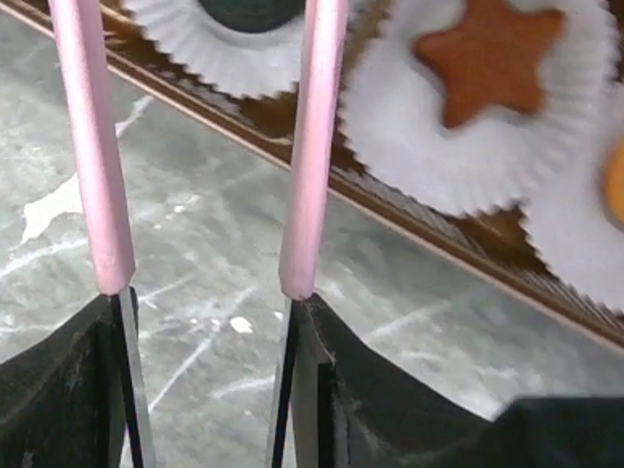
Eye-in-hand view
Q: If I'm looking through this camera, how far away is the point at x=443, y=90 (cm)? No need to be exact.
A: 25 cm.
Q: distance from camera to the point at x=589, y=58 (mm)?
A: Roughly 237 mm.
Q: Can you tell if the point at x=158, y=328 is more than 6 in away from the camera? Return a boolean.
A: True
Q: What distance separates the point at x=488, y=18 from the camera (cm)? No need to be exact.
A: Somewhere near 24 cm.
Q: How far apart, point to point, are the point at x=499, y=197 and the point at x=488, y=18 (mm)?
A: About 60 mm apart.
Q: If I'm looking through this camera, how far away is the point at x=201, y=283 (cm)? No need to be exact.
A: I'd say 27 cm.
